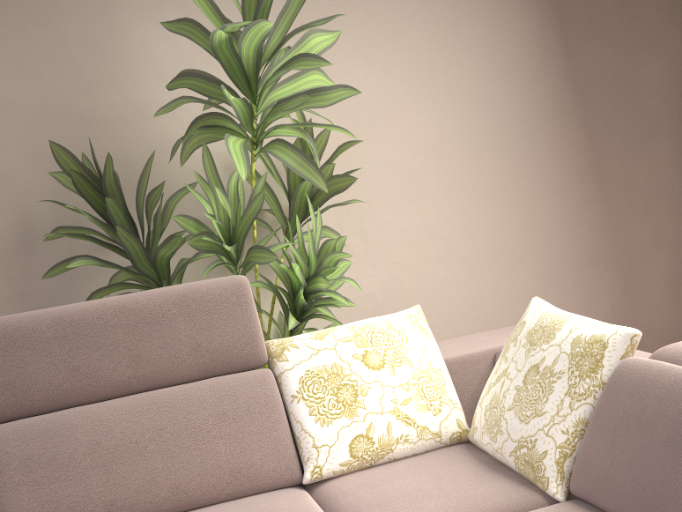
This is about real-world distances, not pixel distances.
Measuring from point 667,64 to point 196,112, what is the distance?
2031 mm

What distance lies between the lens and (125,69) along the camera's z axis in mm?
3086

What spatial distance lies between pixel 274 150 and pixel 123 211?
0.52 m

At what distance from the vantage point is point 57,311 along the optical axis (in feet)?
7.18

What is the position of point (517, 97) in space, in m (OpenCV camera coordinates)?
(0.72, -0.62, 3.54)

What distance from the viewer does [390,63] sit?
3.37 m

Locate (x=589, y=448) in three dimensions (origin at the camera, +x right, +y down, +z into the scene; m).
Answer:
(0.57, 0.42, 1.76)

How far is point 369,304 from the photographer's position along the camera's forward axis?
3.39m

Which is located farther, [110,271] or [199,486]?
[110,271]

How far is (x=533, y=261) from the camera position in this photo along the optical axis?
11.8 ft

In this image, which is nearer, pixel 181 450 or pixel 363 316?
pixel 181 450

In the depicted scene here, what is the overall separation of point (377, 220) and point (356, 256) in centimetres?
17

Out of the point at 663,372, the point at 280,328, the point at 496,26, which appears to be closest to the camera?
the point at 663,372

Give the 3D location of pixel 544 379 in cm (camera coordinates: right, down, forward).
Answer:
(51, 29, 197)

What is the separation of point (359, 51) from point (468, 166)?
0.61m

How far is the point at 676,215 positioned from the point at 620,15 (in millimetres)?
874

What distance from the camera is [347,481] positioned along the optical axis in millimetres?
2110

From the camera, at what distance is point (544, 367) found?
6.52ft

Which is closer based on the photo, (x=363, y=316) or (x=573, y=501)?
(x=573, y=501)

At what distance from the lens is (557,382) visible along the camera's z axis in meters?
1.93

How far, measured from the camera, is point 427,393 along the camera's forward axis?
2.27 metres

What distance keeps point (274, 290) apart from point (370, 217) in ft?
2.47

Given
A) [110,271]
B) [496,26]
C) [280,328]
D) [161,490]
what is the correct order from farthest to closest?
[496,26] → [280,328] → [110,271] → [161,490]
